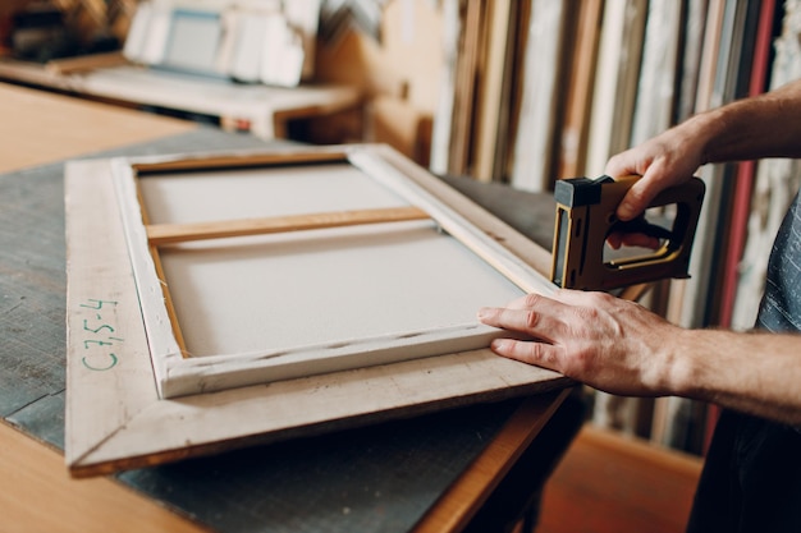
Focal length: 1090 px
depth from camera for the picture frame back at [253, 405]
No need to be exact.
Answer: 93 cm
